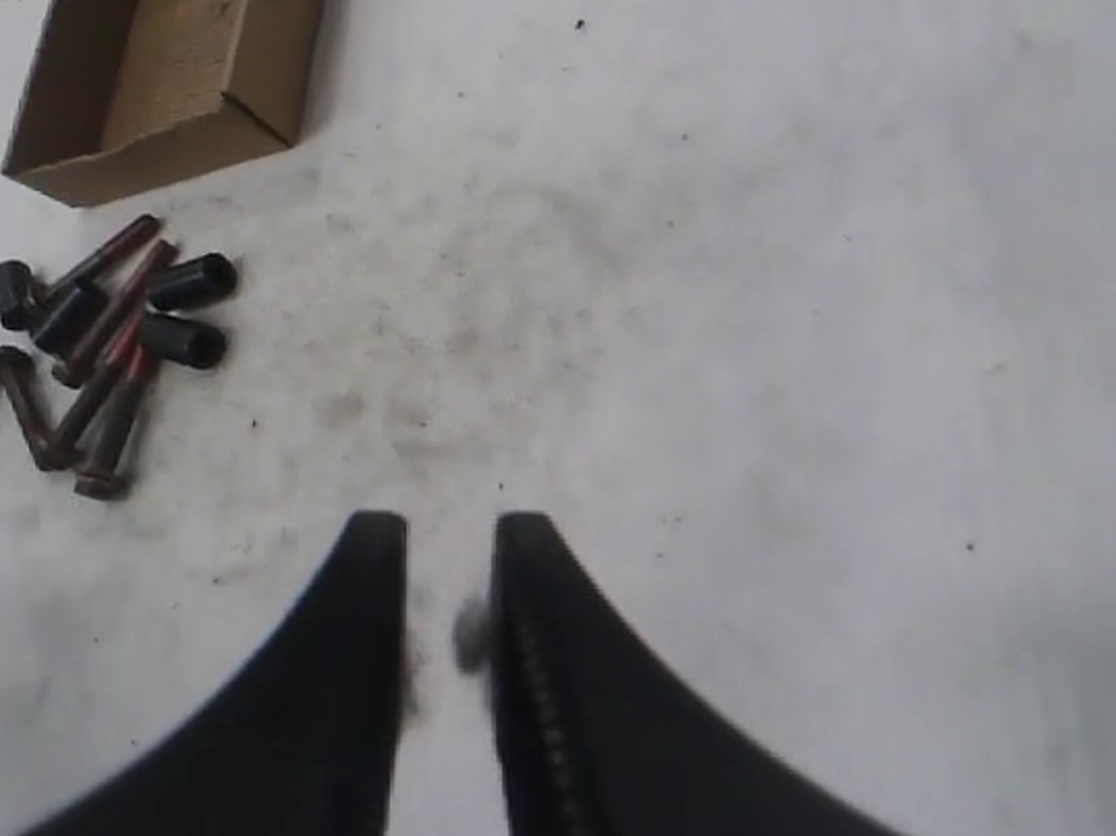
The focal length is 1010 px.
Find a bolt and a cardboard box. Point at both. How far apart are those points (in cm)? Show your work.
Bolt: pixel (75, 370), depth ≈ 41.0 cm
Cardboard box: pixel (169, 75), depth ≈ 47.0 cm
Gap across the image ≈ 13.3 cm
Depth gap = 47.0 − 41.0 = 6.0 cm
Total distance = √(gap across the image² + depth gap²) = √(13.3² + 6.0²) = 14.6 cm
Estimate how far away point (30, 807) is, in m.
0.347
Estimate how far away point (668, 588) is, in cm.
25.6
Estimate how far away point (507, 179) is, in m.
0.334
